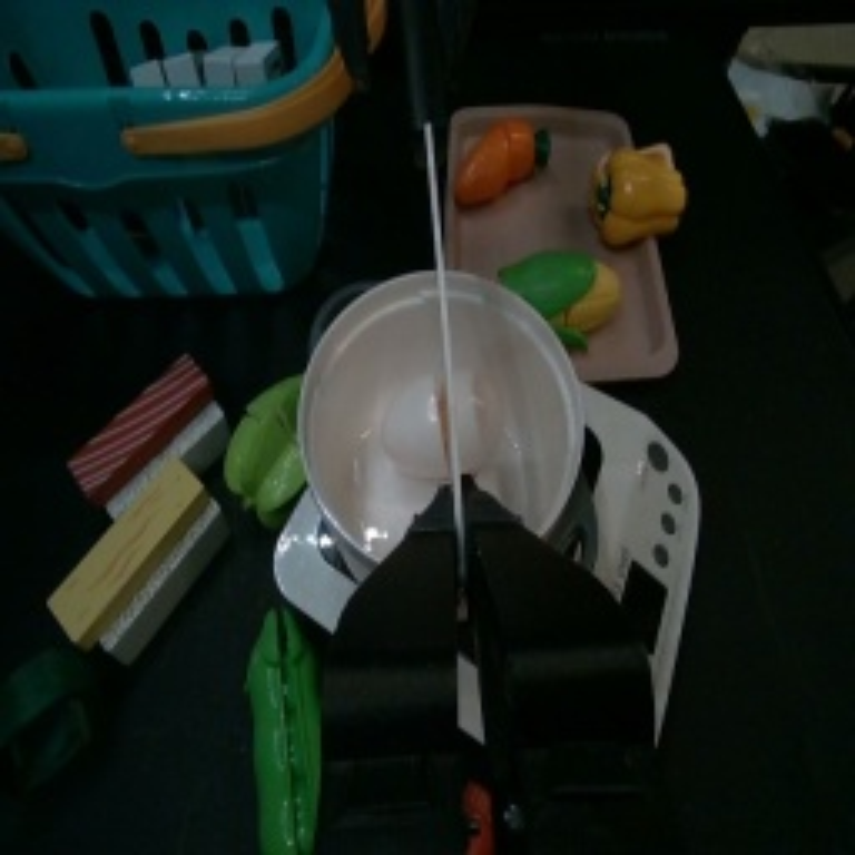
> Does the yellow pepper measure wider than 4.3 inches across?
No
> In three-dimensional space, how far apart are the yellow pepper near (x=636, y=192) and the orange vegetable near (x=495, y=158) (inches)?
approx 3.8 inches
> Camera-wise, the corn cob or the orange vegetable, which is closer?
The corn cob, by the look of it.
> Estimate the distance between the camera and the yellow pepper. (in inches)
Depth: 13.5 inches.
